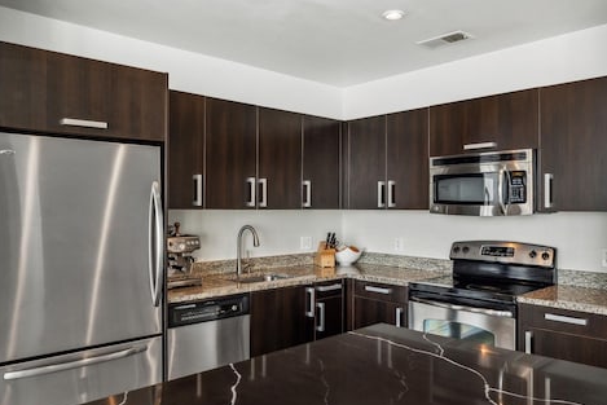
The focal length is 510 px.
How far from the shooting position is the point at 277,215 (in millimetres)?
4329

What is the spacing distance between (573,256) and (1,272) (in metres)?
3.29

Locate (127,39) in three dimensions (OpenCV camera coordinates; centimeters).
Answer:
(-119, -110, 342)

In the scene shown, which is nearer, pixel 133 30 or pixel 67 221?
pixel 67 221

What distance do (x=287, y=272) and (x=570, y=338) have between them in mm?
2100

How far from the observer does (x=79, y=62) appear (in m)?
2.45

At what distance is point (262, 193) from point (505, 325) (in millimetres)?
1867

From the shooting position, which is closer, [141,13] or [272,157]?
[141,13]

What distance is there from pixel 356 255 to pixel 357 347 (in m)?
2.73

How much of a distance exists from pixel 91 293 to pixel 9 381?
0.49m

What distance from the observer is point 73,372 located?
241cm

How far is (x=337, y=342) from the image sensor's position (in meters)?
1.85

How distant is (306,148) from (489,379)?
2.86m

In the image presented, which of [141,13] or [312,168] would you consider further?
[312,168]

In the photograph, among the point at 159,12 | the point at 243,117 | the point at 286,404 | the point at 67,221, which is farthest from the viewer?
the point at 243,117

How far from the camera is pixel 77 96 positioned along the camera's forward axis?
2.44m

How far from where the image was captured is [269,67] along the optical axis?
4.16 m

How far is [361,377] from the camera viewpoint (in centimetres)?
147

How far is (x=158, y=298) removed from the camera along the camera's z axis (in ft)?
8.81

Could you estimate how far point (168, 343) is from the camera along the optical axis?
9.30 feet

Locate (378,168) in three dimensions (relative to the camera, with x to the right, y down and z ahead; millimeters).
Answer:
(612, -274, 4111)

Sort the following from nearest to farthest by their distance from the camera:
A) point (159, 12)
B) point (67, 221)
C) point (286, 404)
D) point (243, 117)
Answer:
point (286, 404) < point (67, 221) < point (159, 12) < point (243, 117)

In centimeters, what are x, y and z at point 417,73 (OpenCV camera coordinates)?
(95, -108, 421)
